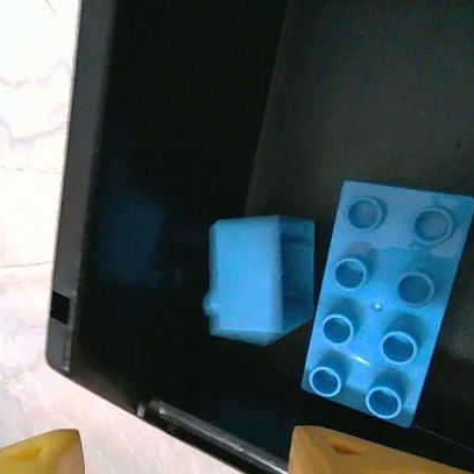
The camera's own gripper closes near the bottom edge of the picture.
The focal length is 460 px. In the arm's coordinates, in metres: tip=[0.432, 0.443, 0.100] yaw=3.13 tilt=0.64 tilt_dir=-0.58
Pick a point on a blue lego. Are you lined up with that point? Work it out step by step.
Blue lego: pixel (398, 238)
Going straight down, the gripper lands at: (303, 356)
Offset right in the image ≈ 0.032 m
Offset up in the image ≈ 0.042 m
Image right, in the arm's axes = (cos(yaw), sin(yaw)) = (cos(3.13), sin(3.13)) = (-1.000, 0.012)
Image up, in the arm's axes = (-sin(yaw), cos(yaw)) = (-0.012, -1.000)
Move = offset right × image right + offset up × image up = 0.032 × (-1.000, 0.012) + 0.042 × (-0.012, -1.000) = (-0.033, -0.042) m
Target = tip + move = (0.432, 0.443) + (-0.033, -0.042) = (0.399, 0.401) m
Length of the move = √((-0.033)² + (-0.042)²) = 0.053 m
Lined up (within 0.02 m)? 0.053 ≥ 0.02, so no
